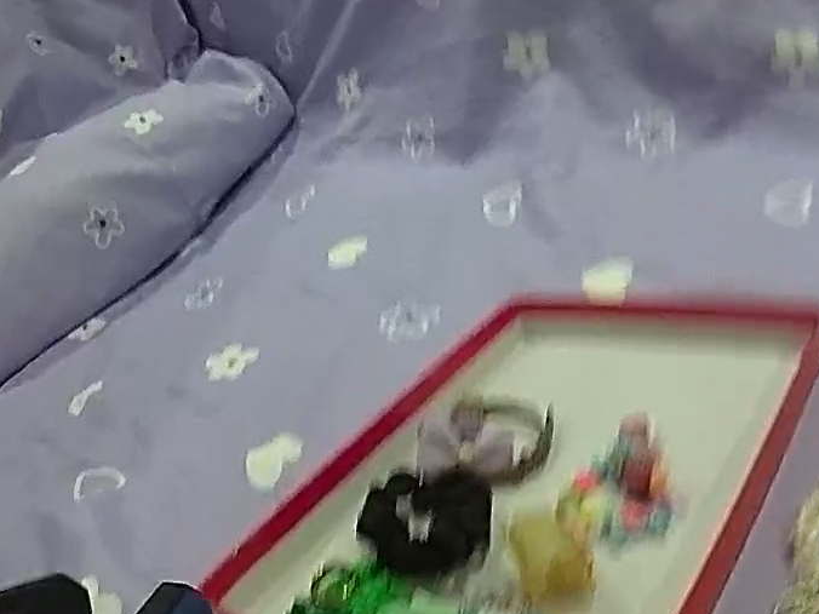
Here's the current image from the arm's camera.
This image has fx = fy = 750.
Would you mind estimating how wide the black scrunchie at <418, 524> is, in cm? It's about 6.0 cm across.
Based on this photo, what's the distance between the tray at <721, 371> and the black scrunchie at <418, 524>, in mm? Roughly 188 mm in a straight line.
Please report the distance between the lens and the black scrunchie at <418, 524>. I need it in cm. I'd say 33.7 cm.
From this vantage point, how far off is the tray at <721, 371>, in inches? Estimated at 16.1 in.
